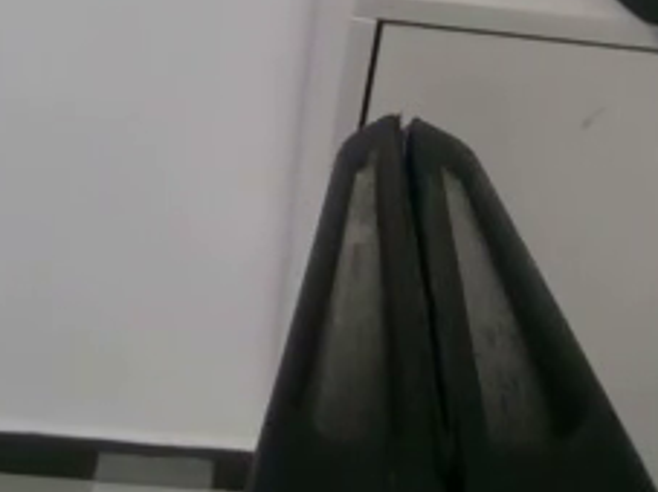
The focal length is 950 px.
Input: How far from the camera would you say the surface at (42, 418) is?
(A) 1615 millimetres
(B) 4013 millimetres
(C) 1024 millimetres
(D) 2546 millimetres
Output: C
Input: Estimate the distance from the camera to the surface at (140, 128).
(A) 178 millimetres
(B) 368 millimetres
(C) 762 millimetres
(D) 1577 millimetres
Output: C
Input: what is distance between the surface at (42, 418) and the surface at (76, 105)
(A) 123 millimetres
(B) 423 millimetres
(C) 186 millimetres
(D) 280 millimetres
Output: B
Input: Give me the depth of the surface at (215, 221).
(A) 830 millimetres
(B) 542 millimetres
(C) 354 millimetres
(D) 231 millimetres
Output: A
